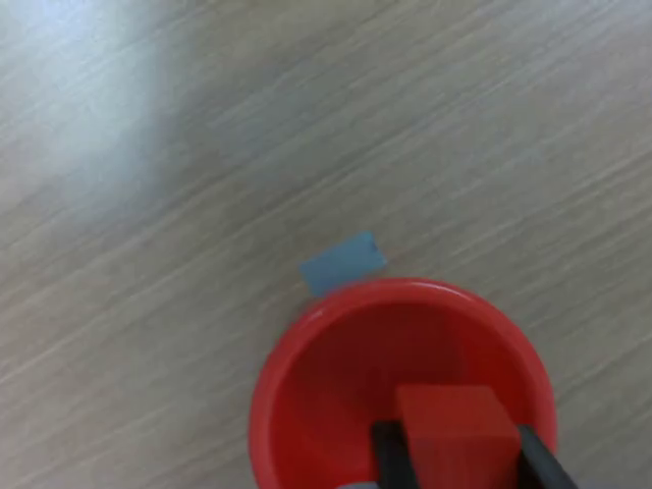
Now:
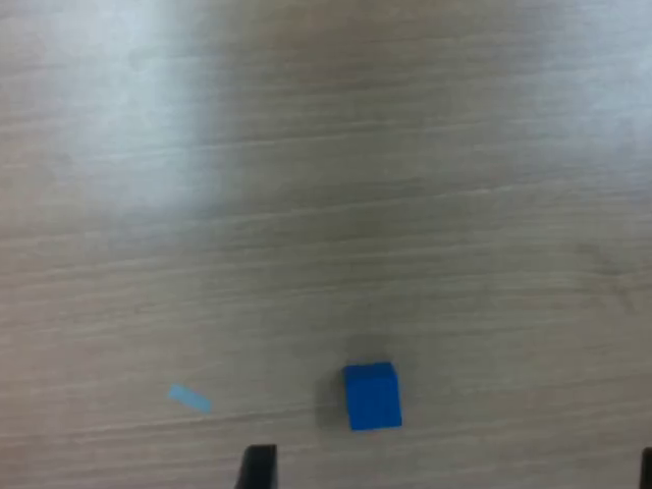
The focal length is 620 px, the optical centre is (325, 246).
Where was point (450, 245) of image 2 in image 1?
out of view
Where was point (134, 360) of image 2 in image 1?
[606, 81]
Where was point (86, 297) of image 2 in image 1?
[525, 29]
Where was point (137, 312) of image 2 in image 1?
[588, 23]
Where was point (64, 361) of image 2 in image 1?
[528, 115]
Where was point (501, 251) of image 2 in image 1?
out of view
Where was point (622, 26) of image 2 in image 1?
out of view
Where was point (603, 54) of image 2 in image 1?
out of view
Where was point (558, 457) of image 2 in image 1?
out of view
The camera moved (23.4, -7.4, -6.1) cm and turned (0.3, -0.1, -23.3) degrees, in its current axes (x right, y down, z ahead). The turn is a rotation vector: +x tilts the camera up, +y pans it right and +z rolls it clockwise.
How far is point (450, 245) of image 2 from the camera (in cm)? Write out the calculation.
Same point in image 1: out of view, so can't triangulate
Depth by eye ≈ 32.3 cm
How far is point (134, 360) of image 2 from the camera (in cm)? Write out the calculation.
Same point in image 1: (606, 81)
Lens distortion: small
Corrected for the turn = (606, 81) rotated by (-0.3, 0.1, 23.3) degrees = (649, 209)
Disparity in x = 649 - 134 = 515 px
Pixels from centre = 649 - 325 = 324 px
Depth = (focal length · move right - pixels from centre · move ahead) / disparity = (620 · 23.4 - 324 · (-6.1)) / 515 = (14508 - (-1976.4)) / 515 = 16484.4 / 515 = 32.0 cm
